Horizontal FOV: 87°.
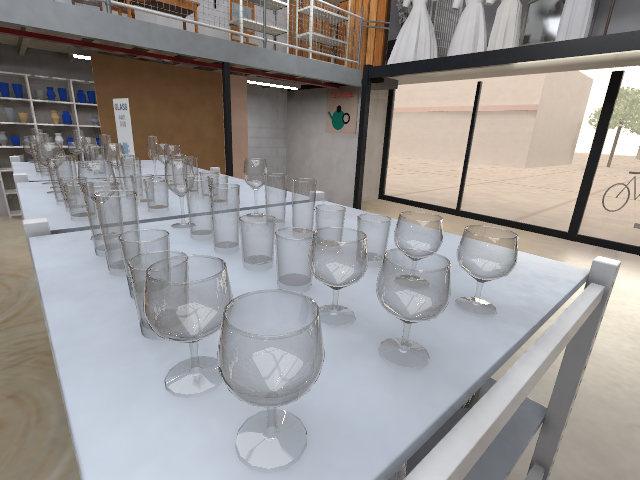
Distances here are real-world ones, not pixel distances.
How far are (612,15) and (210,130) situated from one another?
5.649 m

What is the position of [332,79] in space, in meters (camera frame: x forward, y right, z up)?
(5.851, 0.215, 2.764)

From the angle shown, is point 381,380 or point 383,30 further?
point 383,30

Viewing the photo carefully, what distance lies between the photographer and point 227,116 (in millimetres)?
4805

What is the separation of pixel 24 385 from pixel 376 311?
8.075ft

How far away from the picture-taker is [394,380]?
0.369 metres

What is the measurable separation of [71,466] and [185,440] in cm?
182.4

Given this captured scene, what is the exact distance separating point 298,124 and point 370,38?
2.561 metres

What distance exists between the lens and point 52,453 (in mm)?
1595

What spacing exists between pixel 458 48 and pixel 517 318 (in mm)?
5725

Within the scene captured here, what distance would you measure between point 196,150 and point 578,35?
5.420 m

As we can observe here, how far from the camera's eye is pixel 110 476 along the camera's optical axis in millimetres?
255

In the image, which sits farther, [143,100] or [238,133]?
[238,133]

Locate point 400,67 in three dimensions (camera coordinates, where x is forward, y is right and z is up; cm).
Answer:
(569.2, 134.9, 289.1)

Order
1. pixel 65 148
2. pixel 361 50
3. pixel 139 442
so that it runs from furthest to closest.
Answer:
pixel 361 50 > pixel 65 148 > pixel 139 442

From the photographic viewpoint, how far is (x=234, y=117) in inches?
220.16

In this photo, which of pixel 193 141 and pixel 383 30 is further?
pixel 383 30

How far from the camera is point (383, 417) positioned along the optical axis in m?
0.320

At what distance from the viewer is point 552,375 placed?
2.294m

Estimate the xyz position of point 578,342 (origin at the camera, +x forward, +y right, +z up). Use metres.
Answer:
(0.733, 0.558, -0.221)

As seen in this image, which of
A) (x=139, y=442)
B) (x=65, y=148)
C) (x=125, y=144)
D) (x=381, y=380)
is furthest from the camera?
(x=65, y=148)

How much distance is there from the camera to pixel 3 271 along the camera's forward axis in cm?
345.2

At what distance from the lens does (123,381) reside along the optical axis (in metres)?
0.350
